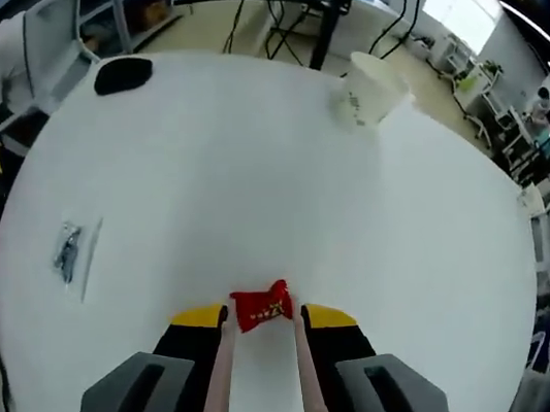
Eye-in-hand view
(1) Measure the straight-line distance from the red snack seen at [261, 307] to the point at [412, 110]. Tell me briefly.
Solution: Around 37.8 cm, point to point.
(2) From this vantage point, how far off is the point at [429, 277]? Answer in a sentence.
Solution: The camera is 18.5 cm from the point at [429, 277].
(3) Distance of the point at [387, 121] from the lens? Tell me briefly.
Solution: 26.8 cm from the camera.
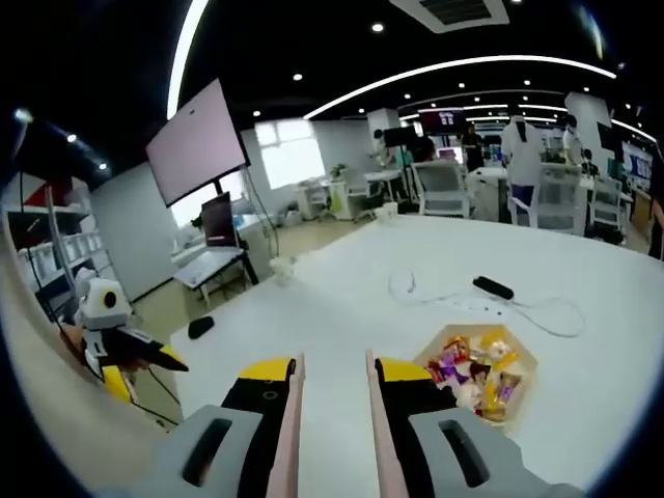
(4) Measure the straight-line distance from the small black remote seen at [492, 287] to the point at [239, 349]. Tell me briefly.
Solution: Around 62.8 cm, point to point.
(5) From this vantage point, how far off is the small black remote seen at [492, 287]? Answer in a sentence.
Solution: The camera is 42.4 cm from the small black remote seen at [492, 287].
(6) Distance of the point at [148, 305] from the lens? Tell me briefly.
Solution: 275.4 cm from the camera.
